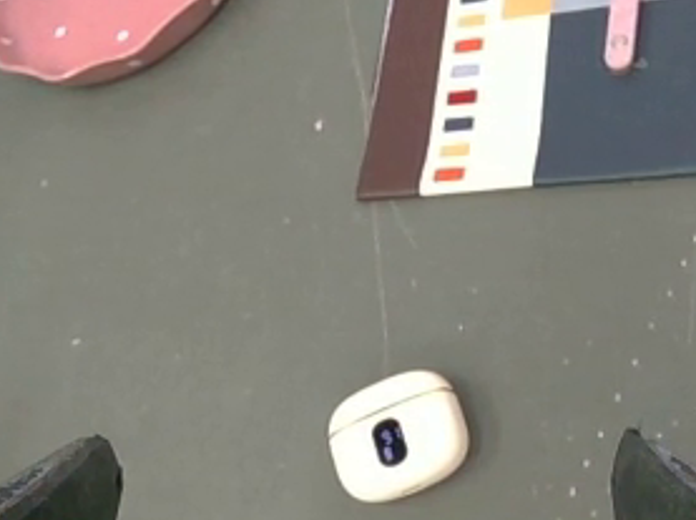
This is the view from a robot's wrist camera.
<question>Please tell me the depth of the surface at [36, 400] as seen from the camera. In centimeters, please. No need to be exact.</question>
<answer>I'd estimate 48 centimeters.</answer>
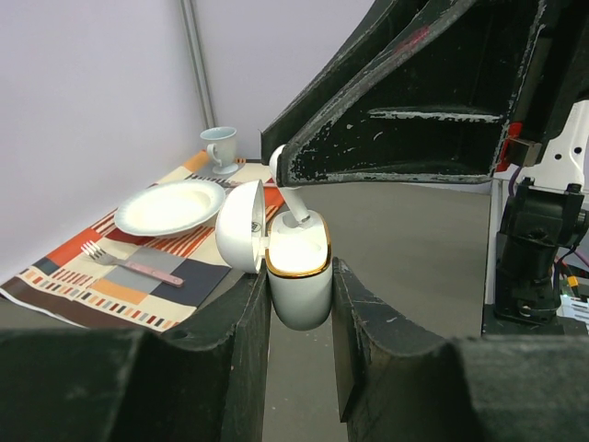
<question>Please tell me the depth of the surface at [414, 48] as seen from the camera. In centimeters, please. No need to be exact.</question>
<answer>I'd estimate 11 centimeters.</answer>
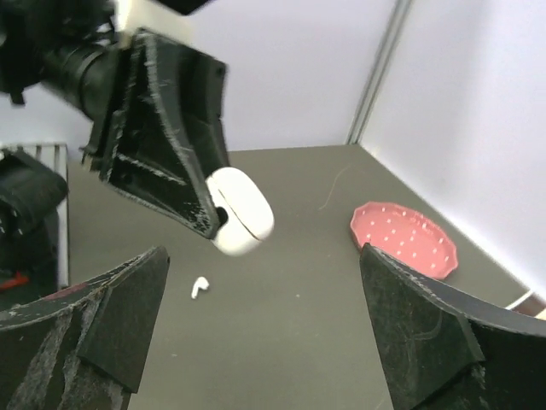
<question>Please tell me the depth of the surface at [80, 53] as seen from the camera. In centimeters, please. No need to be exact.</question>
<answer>I'd estimate 24 centimeters.</answer>
